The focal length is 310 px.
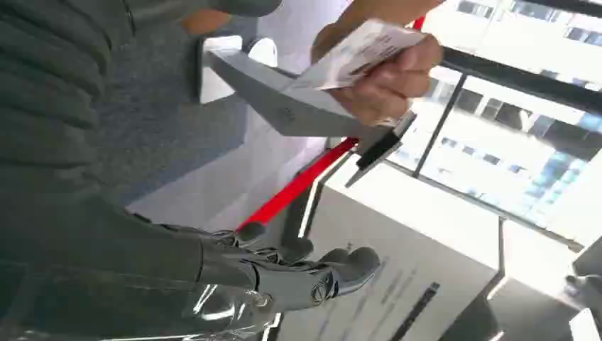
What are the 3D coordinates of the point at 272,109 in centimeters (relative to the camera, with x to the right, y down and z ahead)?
(-13.2, -28.7, 138.7)

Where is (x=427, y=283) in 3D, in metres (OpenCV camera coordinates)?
(1.162, 1.022, 2.828)

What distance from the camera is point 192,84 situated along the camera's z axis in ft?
4.993

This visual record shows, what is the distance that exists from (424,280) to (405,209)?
0.680m

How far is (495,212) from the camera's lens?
10.161 ft

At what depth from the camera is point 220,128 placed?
188.8cm

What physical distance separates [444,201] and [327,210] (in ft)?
3.984

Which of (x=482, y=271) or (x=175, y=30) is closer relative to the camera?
(x=175, y=30)

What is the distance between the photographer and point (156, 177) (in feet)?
5.197

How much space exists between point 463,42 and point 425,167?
4.297ft

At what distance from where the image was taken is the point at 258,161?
2535mm

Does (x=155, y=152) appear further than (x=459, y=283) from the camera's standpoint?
No

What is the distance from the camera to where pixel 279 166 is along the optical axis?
296.7 centimetres

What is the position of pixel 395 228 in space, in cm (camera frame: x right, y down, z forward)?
(88.2, 52.1, 287.1)

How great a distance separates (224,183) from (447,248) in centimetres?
195.5

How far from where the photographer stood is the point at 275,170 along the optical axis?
294.0 centimetres

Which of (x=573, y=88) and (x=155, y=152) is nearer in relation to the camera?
(x=155, y=152)

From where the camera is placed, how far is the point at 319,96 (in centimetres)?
133.3

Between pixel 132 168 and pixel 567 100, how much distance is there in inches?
119.99

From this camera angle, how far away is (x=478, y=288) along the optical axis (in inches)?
102.02

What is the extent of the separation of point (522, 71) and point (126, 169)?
114.23 inches
